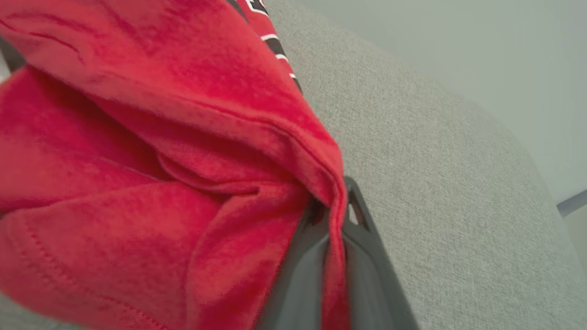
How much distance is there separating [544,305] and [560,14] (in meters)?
0.51

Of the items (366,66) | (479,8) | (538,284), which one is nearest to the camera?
(538,284)

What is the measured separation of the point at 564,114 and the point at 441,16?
1.176 feet

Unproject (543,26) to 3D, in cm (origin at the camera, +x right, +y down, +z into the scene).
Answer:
(43.4, -24.3, 47.0)

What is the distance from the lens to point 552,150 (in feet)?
2.14

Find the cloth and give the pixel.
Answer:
[147, 127]

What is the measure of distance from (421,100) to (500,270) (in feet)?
0.55

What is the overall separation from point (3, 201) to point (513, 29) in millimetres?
670

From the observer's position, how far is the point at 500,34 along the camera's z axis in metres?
0.50

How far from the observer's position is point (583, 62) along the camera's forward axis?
49.2 cm

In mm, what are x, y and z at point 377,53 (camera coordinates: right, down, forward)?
(89, -119, 314)

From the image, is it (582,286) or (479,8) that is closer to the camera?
(582,286)

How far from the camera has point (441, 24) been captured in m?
0.52

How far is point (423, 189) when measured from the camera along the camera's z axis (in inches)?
8.35

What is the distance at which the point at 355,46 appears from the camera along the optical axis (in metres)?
0.30

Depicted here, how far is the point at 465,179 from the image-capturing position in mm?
243

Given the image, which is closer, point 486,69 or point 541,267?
point 541,267

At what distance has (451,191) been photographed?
22.5cm
